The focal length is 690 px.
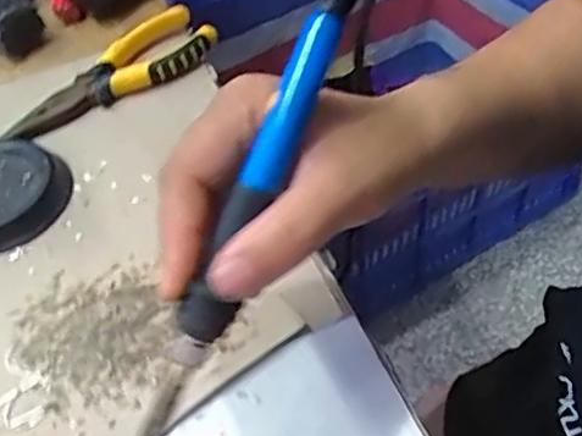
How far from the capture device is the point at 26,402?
0.333 meters

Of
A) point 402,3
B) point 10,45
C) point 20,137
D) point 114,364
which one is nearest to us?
point 114,364

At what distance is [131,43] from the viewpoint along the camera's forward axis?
1.604ft

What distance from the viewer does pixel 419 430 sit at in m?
0.300

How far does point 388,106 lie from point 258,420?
15.3cm

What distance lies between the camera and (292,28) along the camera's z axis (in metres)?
1.266

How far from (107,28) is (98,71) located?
76 mm

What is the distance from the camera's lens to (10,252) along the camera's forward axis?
39.9 cm

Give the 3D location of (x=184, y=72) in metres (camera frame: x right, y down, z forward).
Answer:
(-0.073, -0.100, 0.479)

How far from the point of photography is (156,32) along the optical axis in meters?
0.497

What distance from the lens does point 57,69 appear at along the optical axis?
499 millimetres

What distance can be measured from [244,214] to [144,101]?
26.5 centimetres

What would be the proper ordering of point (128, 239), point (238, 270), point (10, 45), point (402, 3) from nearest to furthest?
point (238, 270) → point (128, 239) → point (10, 45) → point (402, 3)

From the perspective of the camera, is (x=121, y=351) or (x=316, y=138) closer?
(x=316, y=138)

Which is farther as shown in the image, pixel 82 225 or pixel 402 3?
pixel 402 3

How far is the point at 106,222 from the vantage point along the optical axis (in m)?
0.403

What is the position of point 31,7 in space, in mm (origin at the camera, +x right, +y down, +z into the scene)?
(-186, -151, 508)

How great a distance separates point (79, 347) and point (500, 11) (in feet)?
3.847

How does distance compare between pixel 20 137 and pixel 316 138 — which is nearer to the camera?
pixel 316 138

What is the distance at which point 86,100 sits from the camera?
18.15 inches

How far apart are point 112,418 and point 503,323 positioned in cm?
92.8

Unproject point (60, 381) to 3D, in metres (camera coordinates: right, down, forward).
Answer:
(-0.112, 0.080, 0.341)
